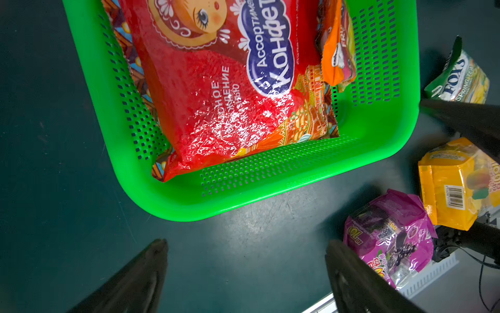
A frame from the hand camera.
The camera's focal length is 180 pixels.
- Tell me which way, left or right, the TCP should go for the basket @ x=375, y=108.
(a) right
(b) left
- a
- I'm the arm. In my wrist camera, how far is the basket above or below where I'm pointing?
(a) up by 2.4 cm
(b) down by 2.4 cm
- a
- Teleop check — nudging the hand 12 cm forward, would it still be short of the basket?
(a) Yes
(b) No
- a
